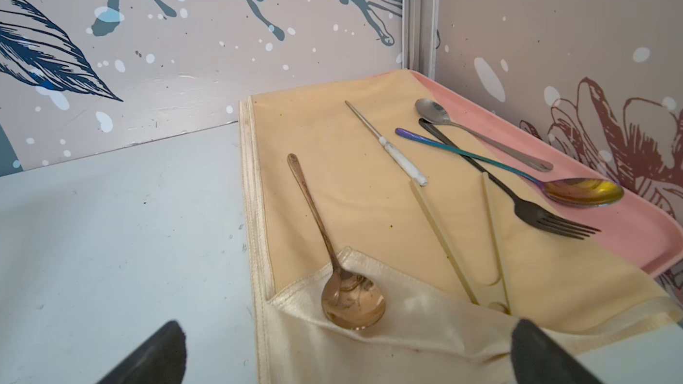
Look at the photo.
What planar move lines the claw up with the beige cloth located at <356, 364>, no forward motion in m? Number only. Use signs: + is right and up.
(+0.007, -0.097)
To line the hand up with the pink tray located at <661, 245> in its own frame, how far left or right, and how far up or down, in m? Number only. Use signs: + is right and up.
(+0.239, -0.081)
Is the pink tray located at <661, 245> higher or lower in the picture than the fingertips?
higher
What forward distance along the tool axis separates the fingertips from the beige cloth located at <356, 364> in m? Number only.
0.053
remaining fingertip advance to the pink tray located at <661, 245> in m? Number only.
0.129
